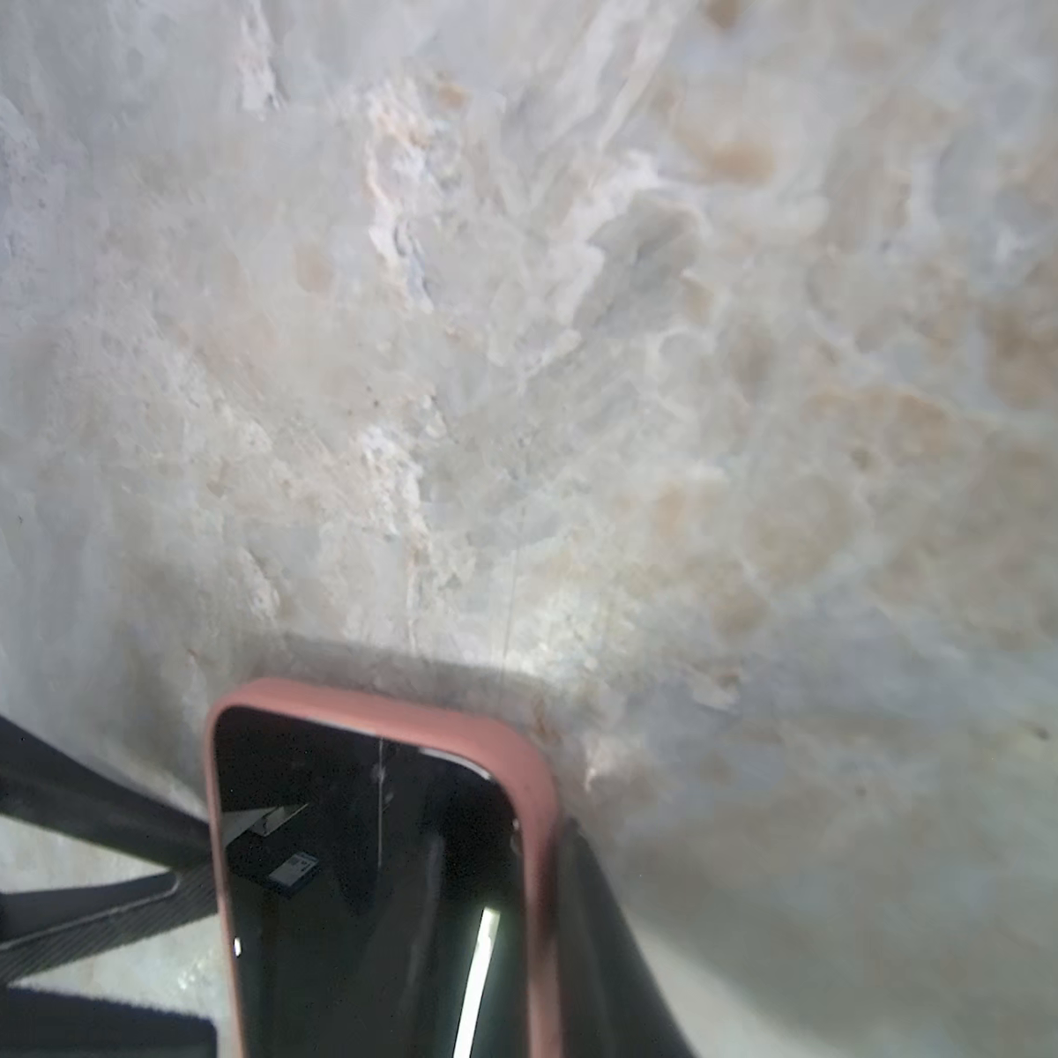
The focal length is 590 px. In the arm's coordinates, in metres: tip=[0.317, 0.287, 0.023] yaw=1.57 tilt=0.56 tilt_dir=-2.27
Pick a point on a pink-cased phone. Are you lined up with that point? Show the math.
Pink-cased phone: pixel (465, 736)
Spot straight below the gripper: (493, 869)
Offset right in the picture ≈ -0.004 m
Offset up in the picture ≈ 0.020 m
Picture right, in the arm's axes = (cos(yaw), sin(yaw)) = (cos(1.57), sin(1.57)) = (0.001, 1.000)
Picture up, in the arm's axes = (-sin(yaw), cos(yaw)) = (-1.000, 0.001)
Move = offset right · picture right + offset up · picture up = -0.004 · (0.001, 1.000) + 0.020 · (-1.000, 0.001) = (-0.020, -0.004) m
Goal = tip + move = (0.317, 0.287) + (-0.020, -0.004) = (0.297, 0.283) m
Distance to move = √((-0.020)² + (-0.004)²) = 0.02040 m
Lined up (within 0.02 m)? 0.02040 ≥ 0.02, so no
